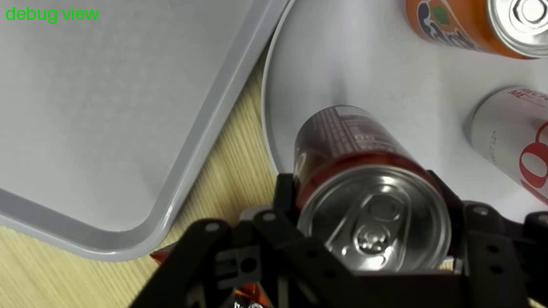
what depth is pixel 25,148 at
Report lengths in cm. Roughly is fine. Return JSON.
{"estimate_cm": 28}
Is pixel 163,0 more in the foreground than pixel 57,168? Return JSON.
{"estimate": true}
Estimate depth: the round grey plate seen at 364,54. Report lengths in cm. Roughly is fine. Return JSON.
{"estimate_cm": 24}
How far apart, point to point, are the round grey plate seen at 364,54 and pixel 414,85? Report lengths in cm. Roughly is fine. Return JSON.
{"estimate_cm": 4}
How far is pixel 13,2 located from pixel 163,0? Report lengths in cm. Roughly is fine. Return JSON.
{"estimate_cm": 10}
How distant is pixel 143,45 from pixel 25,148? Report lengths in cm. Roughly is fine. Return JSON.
{"estimate_cm": 13}
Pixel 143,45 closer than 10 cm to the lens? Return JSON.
{"estimate": false}
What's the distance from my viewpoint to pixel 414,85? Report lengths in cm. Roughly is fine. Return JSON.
{"estimate_cm": 25}
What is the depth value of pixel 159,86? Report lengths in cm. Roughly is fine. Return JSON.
{"estimate_cm": 26}
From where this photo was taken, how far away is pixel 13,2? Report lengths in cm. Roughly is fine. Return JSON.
{"estimate_cm": 24}
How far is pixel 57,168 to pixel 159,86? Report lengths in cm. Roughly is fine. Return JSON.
{"estimate_cm": 11}
